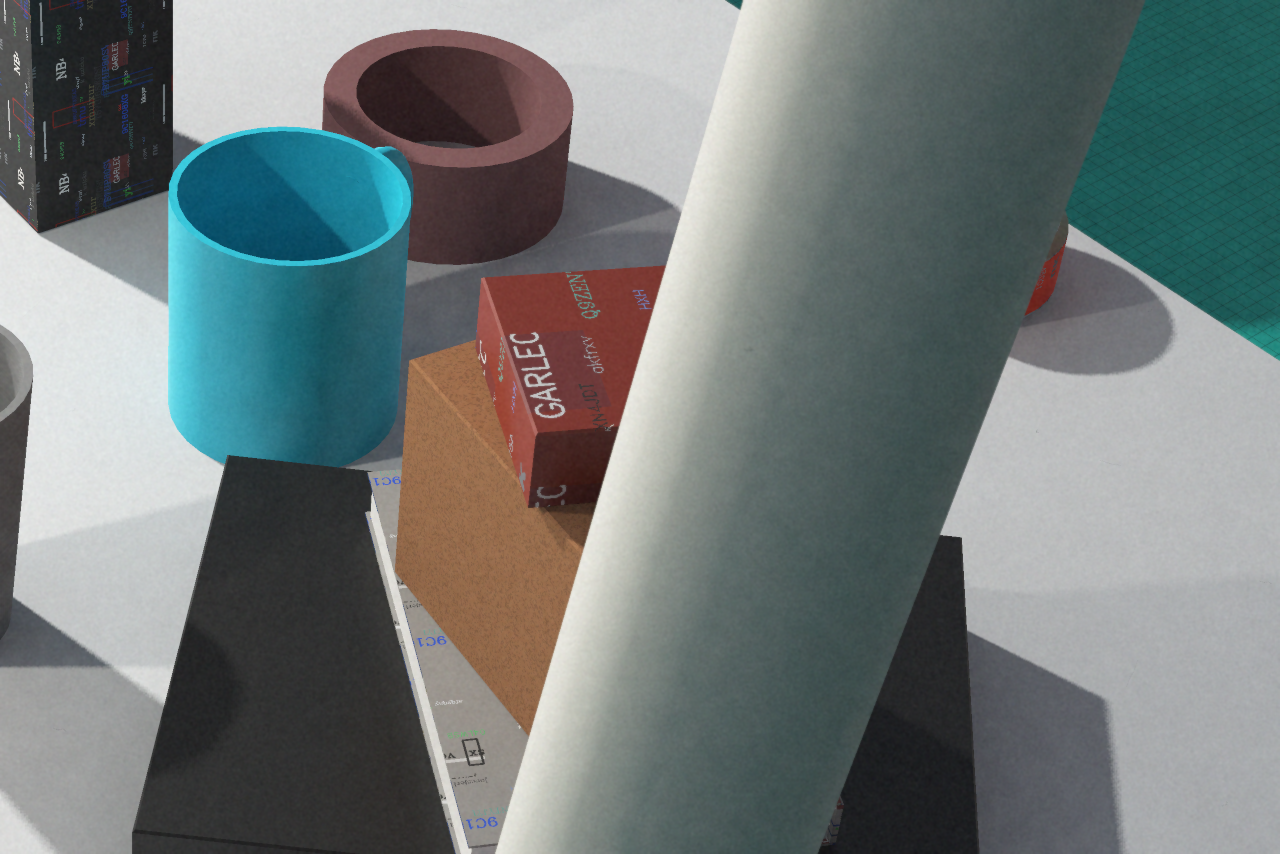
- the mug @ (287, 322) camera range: 1015 mm
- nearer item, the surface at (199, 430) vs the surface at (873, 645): The surface at (873, 645)
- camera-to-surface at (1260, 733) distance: 1008 mm
